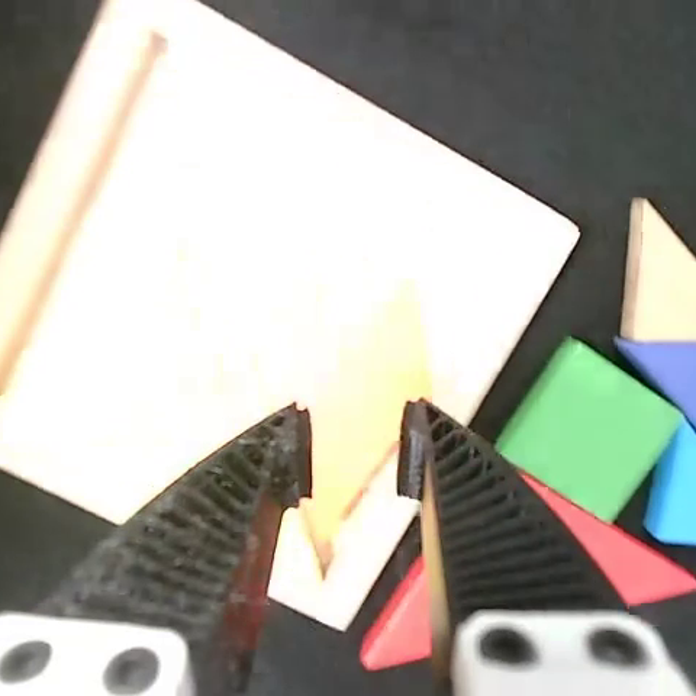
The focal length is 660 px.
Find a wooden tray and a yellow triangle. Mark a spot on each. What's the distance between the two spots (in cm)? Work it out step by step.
Wooden tray: pixel (263, 218), depth ≈ 16.7 cm
Yellow triangle: pixel (377, 364), depth ≈ 17.1 cm
Gap across the image ≈ 4.7 cm
Depth gap = 17.1 - 16.7 = 0.4 cm
Total distance = √(gap across the image² + depth gap²) = √(4.7² + 0.4²) = 4.7 cm
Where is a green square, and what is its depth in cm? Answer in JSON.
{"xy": [587, 424], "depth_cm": 17.5}
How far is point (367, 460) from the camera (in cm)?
17.4
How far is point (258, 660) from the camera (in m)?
0.186
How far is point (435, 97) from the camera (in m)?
0.166
